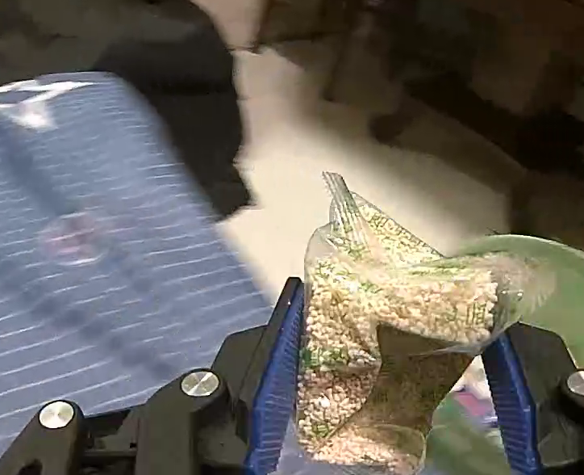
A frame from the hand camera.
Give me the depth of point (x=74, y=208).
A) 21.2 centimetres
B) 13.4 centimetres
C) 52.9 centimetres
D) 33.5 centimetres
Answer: D) 33.5 centimetres
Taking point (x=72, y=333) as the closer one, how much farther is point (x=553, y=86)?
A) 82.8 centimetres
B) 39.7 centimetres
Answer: A) 82.8 centimetres
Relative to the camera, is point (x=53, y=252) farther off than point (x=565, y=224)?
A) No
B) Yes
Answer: A) No
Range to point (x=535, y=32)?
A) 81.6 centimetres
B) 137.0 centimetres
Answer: A) 81.6 centimetres
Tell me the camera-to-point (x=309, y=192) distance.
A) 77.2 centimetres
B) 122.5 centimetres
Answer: B) 122.5 centimetres
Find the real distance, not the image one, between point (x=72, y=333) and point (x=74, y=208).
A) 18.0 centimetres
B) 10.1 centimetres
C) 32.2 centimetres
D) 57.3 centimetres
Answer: B) 10.1 centimetres
